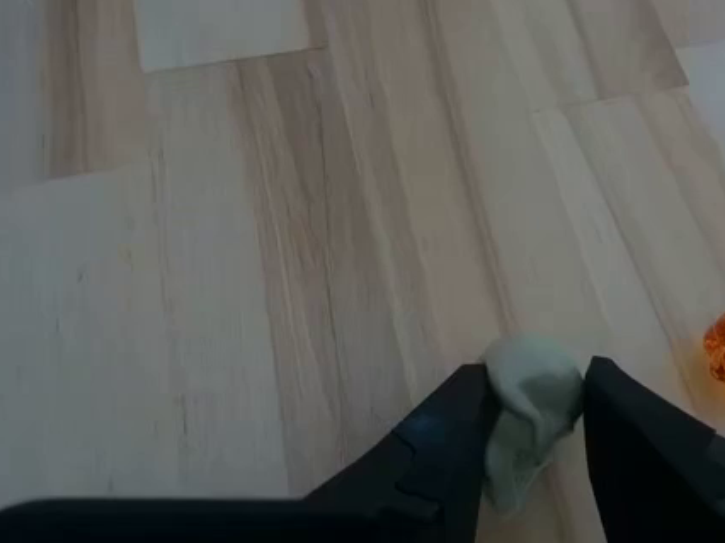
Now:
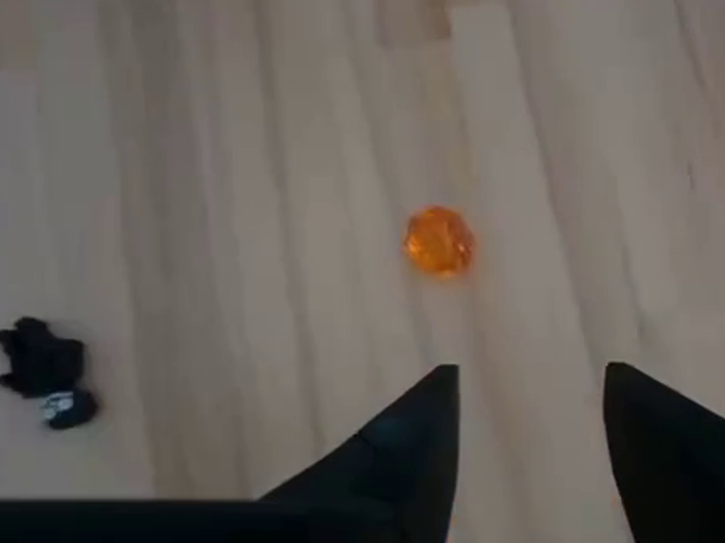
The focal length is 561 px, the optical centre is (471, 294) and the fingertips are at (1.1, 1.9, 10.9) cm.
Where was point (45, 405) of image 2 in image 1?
out of view
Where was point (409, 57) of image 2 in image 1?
[639, 112]
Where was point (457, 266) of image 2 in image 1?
out of view
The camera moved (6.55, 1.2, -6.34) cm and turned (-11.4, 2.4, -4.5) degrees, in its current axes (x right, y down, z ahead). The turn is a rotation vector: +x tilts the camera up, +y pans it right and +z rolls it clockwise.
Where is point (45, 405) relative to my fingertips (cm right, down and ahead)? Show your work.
Match in image 1: out of view, so can't triangulate
Depth ≈ 15.7 cm
Right of the camera ≈ -12.1 cm
Down from the camera ≈ 3.2 cm
Offset = (right, down, depth) - fingertips = (-12.1, 3.2, 15.7) - (1.1, 1.9, 10.9) = (-13.2, 1.3, 4.8) cm
Between the fingers? no
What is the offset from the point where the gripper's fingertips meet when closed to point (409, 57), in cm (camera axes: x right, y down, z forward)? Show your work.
Match in image 1: (639, 112)
Lens distortion: small
Without the rotation = (639, 112) rotated by (11.4, -2.4, 4.5) degrees = (646, -4)
Parallax in x = 646 - 409 = 237 px
Pixels from centre = 646 - 471 = 175 px
Depth = (focal length × move right - pixels from centre × move ahead) / parallax = (561 × 6.55 - 175 × (-6.34)) / 237 = (3674.55 - (-1109.5)) / 237 = 4784.05 / 237 = 20.2 cm
Right of the camera = (x - centre x) × depth / focal length = (409 - 471) × 20.2 / 561 = -2.2 cm
Down from the camera = (y - centre y) × depth / focal length = (57 - 294) × 20.2 / 561 = -8.5 cm
Offset = (right, down, depth) - fingertips = (-2.2, -8.5, 20.2) - (1.1, 1.9, 10.9) = (-3.3, -10.4, 9.3) cm
Between the fingers? no
